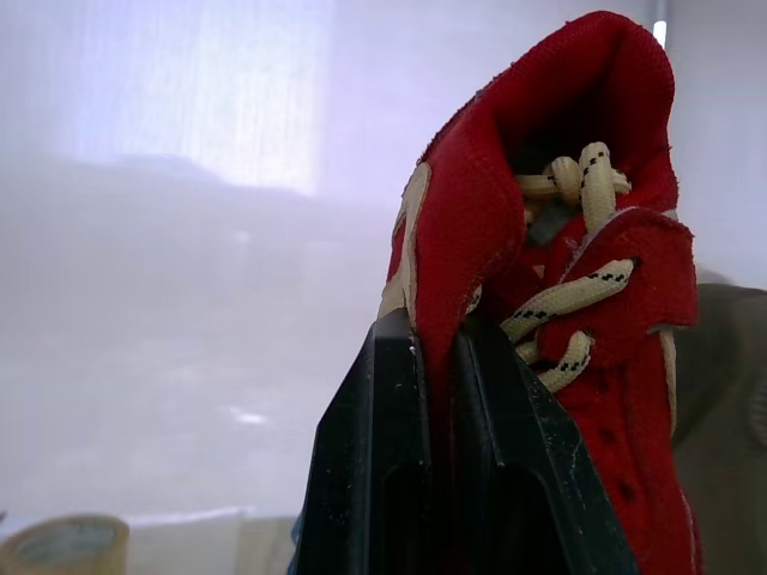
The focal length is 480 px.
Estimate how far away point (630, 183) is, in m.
0.099
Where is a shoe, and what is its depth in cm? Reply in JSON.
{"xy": [568, 250], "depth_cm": 9.2}
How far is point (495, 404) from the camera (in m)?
0.065
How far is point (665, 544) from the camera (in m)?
0.086
